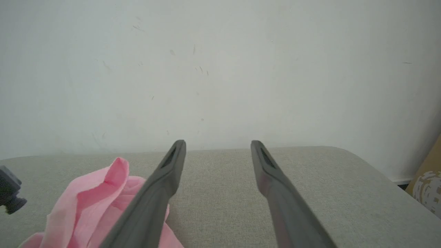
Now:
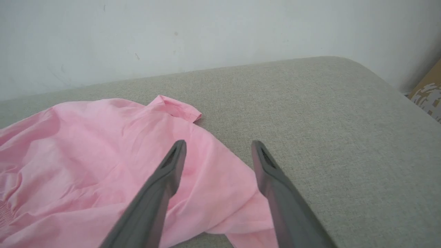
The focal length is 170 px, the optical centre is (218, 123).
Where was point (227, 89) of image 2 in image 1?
[242, 171]
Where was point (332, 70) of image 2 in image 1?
[331, 160]
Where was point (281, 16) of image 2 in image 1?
[286, 112]
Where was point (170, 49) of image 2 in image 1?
[195, 129]
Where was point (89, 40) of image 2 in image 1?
[133, 117]
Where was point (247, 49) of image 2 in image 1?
[258, 134]
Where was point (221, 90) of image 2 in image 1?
[238, 171]
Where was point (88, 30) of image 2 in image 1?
[135, 110]
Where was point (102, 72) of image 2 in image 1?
[134, 141]
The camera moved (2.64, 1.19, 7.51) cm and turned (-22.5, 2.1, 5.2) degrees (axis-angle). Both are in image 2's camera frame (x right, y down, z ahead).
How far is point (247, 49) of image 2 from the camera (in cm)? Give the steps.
Match in image 1: (258, 134)
Lens distortion: small
Corrected for the turn = (258, 134) rotated by (22.5, -2.1, -5.2) degrees = (251, 62)
Disparity in y = 62 − 49 = 13 px
Pixels from centre = 62 − 123 = -61 px
Depth = (focal length × move down − pixels from centre × move ahead) ÷ disparity = (170 × 1.19 − (-61) × 7.51) ÷ 13 = (202.3 − (-458.11)) ÷ 13 = 660.41 ÷ 13 = 50.8 cm
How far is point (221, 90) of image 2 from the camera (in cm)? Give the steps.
Match in image 1: (238, 171)
Lens distortion: small
Corrected for the turn = (238, 171) rotated by (22.5, -2.1, -5.2) degrees = (232, 101)
Disparity in x = 232 − 221 = 11 px
Pixels from centre = 232 − 218 = 14 px
Depth = (focal length × move right − pixels from centre × move ahead) ÷ disparity = (170 × 2.64 − 14 × 7.51) ÷ 11 = (448.8 − 105.14) ÷ 11 = 343.66 ÷ 11 = 31.2 cm
